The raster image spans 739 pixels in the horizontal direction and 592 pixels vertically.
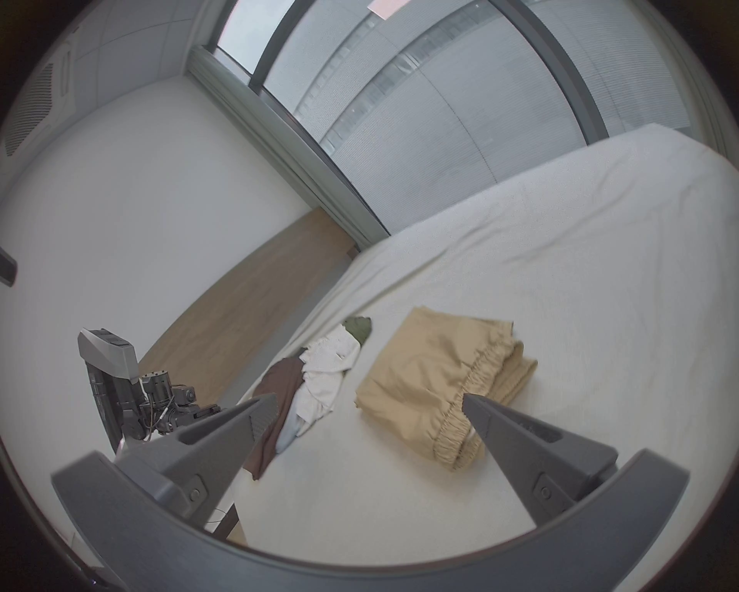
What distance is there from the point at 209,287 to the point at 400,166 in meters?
1.278

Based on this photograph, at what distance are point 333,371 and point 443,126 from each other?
122.6 cm

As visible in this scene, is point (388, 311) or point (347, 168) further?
point (347, 168)

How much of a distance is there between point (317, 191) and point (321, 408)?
1.301m

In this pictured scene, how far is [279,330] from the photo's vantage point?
1.017 m

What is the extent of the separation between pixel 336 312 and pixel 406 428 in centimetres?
67.0

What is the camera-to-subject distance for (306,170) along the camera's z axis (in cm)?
114.3

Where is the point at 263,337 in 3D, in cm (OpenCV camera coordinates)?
(-54.7, 20.7, 94.6)

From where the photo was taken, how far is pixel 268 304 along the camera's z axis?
100.5 centimetres

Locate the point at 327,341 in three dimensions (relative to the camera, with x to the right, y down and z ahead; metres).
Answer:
(-0.122, 0.130, 0.577)

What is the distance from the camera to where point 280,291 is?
3.484 feet

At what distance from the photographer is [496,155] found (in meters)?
0.813

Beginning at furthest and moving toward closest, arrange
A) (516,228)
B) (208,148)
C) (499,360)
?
(208,148) → (516,228) → (499,360)

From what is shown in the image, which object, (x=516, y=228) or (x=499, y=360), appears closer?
(x=499, y=360)

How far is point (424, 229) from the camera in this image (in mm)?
933

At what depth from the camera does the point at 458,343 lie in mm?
243

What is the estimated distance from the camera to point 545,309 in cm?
24.1

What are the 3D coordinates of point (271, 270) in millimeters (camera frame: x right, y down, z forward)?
(-555, -152, 1058)

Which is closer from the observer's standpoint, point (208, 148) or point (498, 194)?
point (498, 194)

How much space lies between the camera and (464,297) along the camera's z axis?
15.45 inches

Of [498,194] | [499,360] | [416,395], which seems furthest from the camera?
[498,194]

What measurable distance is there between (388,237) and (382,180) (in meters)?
0.384

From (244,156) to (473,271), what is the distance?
1640 millimetres
